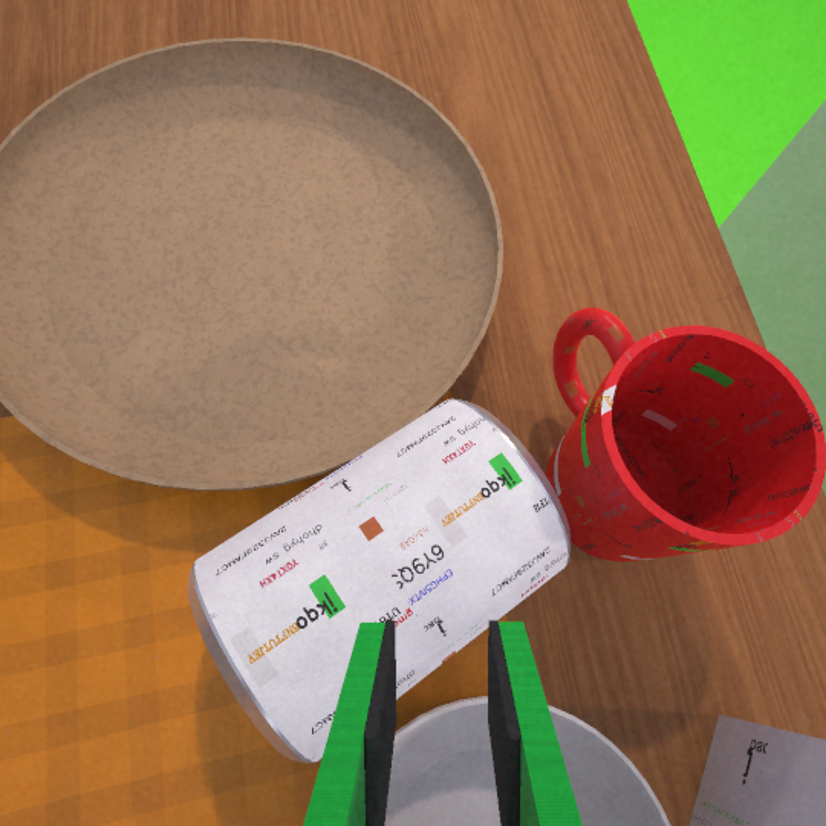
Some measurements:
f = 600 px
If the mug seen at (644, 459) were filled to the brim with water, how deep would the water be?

Around 8.2 centimetres

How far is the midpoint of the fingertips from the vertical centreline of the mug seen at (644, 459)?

Around 11.0 centimetres

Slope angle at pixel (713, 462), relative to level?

Around 87°

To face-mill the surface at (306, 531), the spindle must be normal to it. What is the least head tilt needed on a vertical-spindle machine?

Around 32°

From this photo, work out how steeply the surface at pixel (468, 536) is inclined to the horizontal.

Around 17°

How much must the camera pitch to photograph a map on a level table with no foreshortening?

Around 20°

